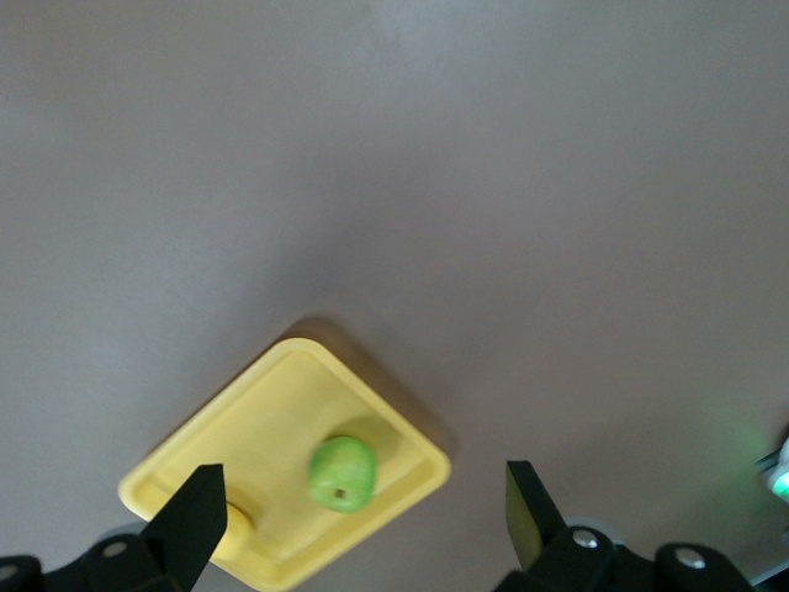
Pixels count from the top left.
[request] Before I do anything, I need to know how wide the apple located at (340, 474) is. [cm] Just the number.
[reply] 7.6
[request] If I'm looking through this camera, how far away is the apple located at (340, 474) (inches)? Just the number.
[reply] 20.5
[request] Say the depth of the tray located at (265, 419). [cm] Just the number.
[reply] 56.7
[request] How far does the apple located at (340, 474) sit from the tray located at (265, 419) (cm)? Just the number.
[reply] 11.6
